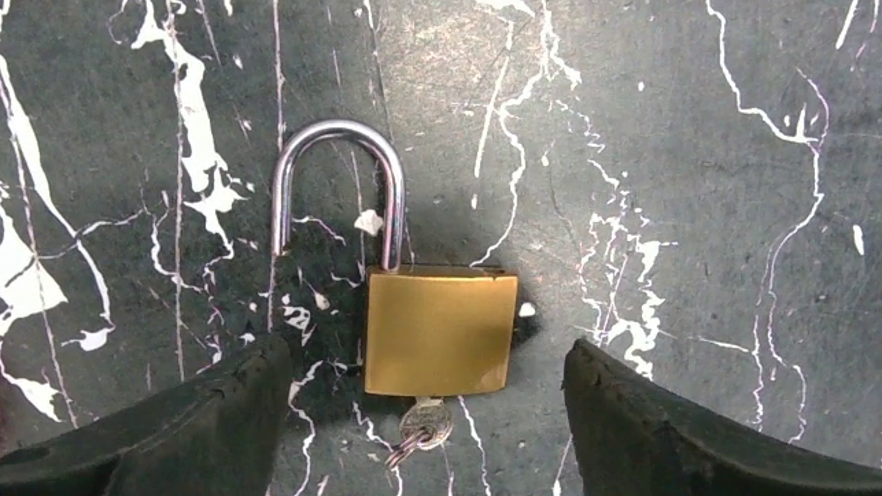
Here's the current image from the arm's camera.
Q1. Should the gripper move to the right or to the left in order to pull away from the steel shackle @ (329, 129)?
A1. Right.

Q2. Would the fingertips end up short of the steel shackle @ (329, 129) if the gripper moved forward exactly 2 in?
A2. No.

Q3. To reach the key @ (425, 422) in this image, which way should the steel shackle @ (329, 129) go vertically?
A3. Down.

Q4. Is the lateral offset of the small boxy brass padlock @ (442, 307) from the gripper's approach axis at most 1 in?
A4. Yes.

